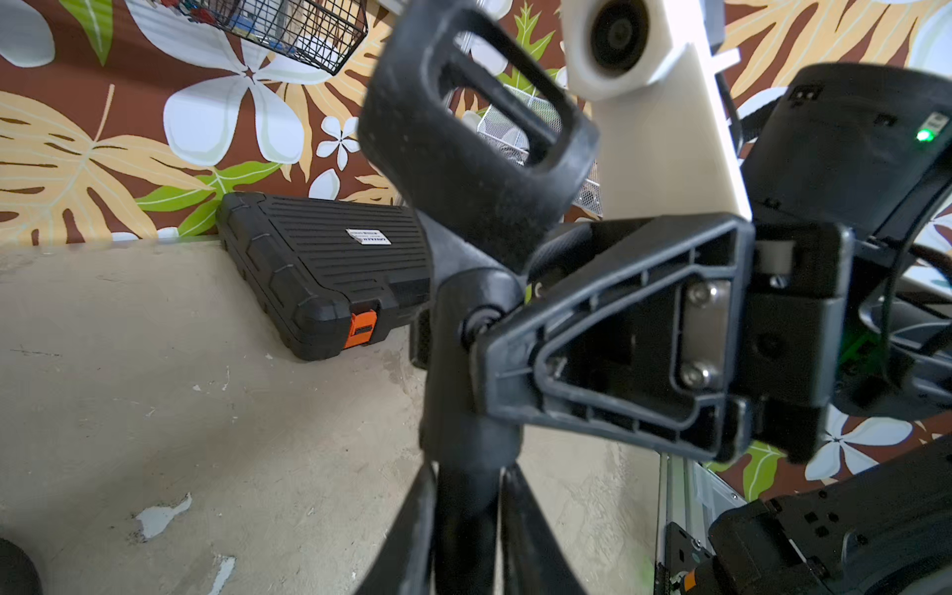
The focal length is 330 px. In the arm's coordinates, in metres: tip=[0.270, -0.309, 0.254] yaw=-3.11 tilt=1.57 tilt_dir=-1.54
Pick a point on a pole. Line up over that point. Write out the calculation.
Pole: pixel (467, 521)
Going straight down, the gripper lands at: (473, 481)
Gap right in the image ≈ -0.006 m
Gap up in the image ≈ -0.016 m
Image right, in the arm's axes = (cos(yaw), sin(yaw)) = (cos(-3.11), sin(-3.11)) = (-1.000, -0.032)
Image up, in the arm's axes = (-sin(yaw), cos(yaw)) = (0.032, -1.000)
Move = gap right * image right + gap up * image up = -0.006 * (-1.000, -0.032) + (-0.016) * (0.032, -1.000) = (0.005, 0.016) m
Goal = tip + move = (0.270, -0.309) + (0.005, 0.016) = (0.275, -0.293) m
Distance to move = sqrt(0.005^2 + 0.016^2) = 0.017 m
Lined up already (within 0.02 m)? 0.017 < 0.02, so yes
